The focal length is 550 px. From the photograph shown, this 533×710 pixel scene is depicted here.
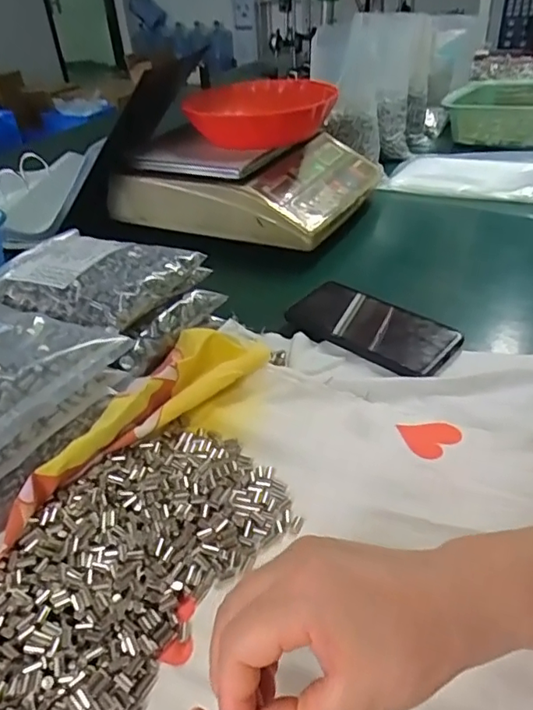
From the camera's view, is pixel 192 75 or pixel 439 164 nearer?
pixel 439 164

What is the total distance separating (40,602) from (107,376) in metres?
0.16

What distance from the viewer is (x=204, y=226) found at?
0.72 meters

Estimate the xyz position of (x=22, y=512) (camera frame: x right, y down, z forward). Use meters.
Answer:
(-0.155, 0.101, 0.350)

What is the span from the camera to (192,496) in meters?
0.38

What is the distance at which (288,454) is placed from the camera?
0.41m

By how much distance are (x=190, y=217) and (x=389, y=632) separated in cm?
61.0

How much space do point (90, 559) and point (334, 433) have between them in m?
0.19

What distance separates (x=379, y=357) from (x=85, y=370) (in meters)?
0.26

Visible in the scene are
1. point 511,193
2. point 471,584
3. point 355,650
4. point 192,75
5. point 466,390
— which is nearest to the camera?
point 355,650

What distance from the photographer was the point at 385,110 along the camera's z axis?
92.9 cm

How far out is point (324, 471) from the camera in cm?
39.5

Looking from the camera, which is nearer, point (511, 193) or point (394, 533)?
point (394, 533)

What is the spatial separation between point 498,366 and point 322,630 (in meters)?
0.34

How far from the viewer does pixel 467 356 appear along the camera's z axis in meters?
0.49

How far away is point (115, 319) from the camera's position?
0.43 m

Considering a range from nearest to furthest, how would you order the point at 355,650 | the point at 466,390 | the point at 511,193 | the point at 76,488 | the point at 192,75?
the point at 355,650 → the point at 76,488 → the point at 466,390 → the point at 511,193 → the point at 192,75

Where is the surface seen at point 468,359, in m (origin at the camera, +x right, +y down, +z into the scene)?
(0.179, 0.004, 0.486)

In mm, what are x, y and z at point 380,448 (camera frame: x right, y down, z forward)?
(86, 70, 411)

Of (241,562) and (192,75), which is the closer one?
(241,562)

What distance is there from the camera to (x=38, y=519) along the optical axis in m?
0.37

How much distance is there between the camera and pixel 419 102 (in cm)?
101.9

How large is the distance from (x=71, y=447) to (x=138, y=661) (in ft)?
0.48
